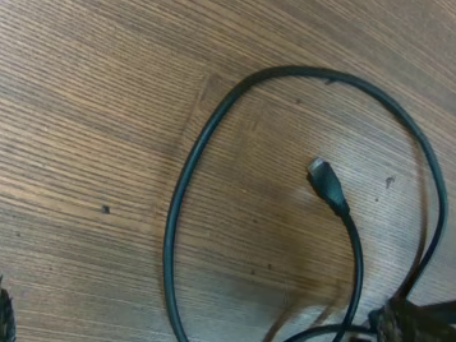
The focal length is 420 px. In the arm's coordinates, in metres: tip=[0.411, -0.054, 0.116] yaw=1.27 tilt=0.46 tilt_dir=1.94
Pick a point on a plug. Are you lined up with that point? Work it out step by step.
Plug: pixel (322, 178)
Going straight down, the gripper lands at: (110, 191)
Offset right in the picture ≈ 0.130 m
Offset up in the picture ≈ -0.001 m
Picture right, in the arm's axes = (cos(yaw), sin(yaw)) = (cos(1.27), sin(1.27)) = (0.296, 0.955)
Picture up, in the arm's axes = (-sin(yaw), cos(yaw)) = (-0.955, 0.296)
Move = offset right × picture right + offset up × picture up = 0.130 × (0.296, 0.955) + (-0.001) × (-0.955, 0.296) = (0.039, 0.124) m
New position = tip + move = (0.411, -0.054) + (0.039, 0.124) = (0.450, 0.070) m
Length of the move = √(0.039² + 0.124²) = 0.130 m
Lined up (within 0.02 m)? 0.130 ≥ 0.02, so no
